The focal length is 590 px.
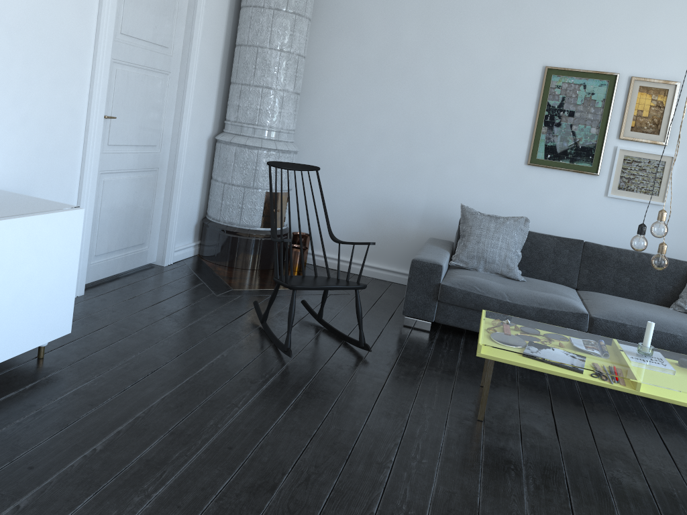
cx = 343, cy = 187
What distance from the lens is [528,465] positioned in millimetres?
2514

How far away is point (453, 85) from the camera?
5.01 meters

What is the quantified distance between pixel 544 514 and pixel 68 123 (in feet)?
9.97

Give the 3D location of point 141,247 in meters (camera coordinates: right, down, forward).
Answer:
(-1.51, 0.45, 4.42)

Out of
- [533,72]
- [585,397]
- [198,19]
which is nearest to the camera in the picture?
[585,397]

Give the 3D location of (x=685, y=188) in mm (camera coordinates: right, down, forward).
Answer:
(2670, 8, 4606)

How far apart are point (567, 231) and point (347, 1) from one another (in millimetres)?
2717

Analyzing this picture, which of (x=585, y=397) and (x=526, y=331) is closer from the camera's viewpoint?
(x=585, y=397)

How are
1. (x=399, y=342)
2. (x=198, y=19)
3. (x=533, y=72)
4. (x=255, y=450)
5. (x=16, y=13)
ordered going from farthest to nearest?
(x=533, y=72)
(x=198, y=19)
(x=399, y=342)
(x=16, y=13)
(x=255, y=450)

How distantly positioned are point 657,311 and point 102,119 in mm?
3828

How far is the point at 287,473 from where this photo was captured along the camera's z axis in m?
2.19

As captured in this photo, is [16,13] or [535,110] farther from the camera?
[535,110]

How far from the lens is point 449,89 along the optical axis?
5025mm

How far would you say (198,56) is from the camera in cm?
456

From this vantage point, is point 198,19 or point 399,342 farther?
point 198,19

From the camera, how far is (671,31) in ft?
15.0

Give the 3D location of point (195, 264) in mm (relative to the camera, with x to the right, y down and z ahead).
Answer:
(-1207, 632, 4819)

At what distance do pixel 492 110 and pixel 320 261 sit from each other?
202cm

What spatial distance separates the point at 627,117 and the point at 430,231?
5.97ft

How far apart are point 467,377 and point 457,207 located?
1957 mm

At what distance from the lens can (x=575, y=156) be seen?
4798mm

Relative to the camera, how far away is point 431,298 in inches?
158

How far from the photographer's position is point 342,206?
533 cm
